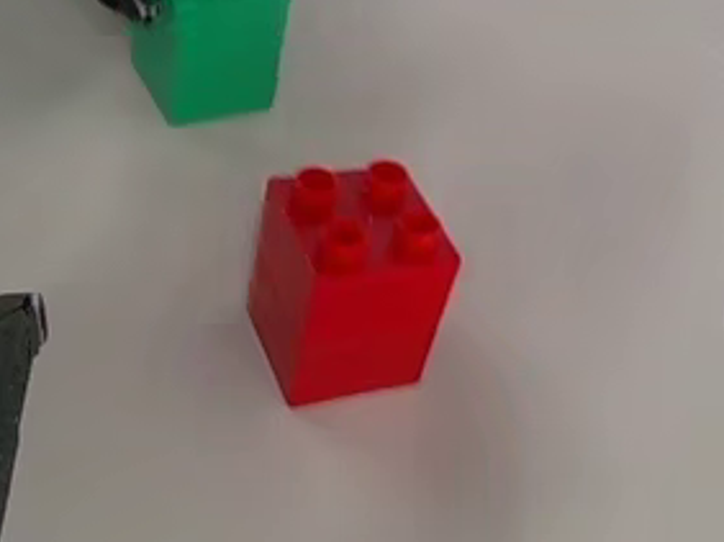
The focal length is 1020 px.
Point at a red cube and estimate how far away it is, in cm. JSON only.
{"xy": [353, 255], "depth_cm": 19.0}
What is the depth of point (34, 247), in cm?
23.2
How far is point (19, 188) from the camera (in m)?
0.246
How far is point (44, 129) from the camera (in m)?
0.263
